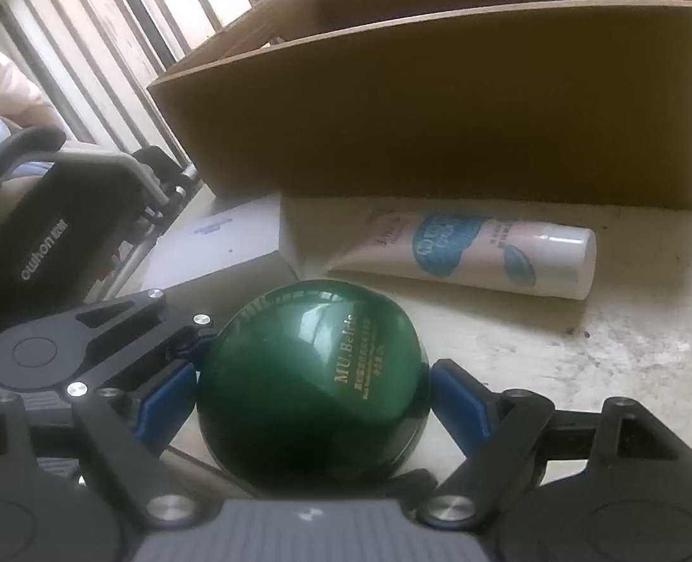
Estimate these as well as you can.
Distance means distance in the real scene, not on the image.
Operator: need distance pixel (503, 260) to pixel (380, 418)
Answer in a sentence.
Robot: Pixel (503, 260) and pixel (380, 418) sit about 13cm from each other.
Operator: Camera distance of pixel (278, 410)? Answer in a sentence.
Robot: The camera is separated from pixel (278, 410) by 11cm.
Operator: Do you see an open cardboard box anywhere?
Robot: Yep
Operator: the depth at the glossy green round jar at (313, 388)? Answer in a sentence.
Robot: The photo places the glossy green round jar at (313, 388) at a depth of 11cm.
